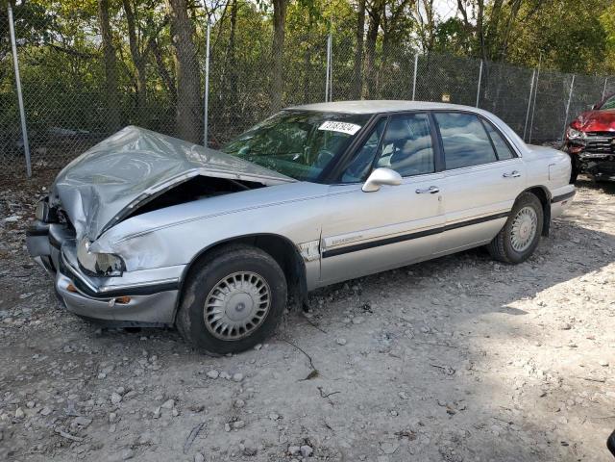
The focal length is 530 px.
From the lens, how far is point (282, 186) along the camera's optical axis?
3613mm

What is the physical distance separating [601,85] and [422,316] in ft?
57.0

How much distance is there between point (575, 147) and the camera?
8.84 meters

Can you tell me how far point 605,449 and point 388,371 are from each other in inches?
47.3

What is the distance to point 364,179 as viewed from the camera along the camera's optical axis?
388 cm

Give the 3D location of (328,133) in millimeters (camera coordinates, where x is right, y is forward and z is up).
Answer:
(161, 4129, 759)

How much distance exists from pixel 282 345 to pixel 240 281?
57 centimetres

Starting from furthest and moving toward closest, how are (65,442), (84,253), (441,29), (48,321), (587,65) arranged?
(587,65), (441,29), (48,321), (84,253), (65,442)

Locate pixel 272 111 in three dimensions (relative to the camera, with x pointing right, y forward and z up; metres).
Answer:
(-0.61, 9.27, 2.09)

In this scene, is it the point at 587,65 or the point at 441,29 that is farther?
the point at 587,65

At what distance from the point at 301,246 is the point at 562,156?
3.45m

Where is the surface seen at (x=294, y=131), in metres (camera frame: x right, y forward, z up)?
(-0.11, 4.38, 0.82)

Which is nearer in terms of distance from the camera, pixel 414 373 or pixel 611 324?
pixel 414 373

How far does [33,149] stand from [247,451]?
6.54 metres

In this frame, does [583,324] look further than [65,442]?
Yes

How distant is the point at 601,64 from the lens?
842 inches

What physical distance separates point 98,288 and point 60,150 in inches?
218

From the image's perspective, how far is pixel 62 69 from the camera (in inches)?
299

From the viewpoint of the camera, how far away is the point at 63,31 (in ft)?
24.9

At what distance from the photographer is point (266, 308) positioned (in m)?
3.46

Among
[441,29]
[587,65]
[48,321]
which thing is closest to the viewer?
[48,321]

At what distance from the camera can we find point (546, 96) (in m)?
15.7

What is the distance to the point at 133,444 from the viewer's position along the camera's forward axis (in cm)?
259
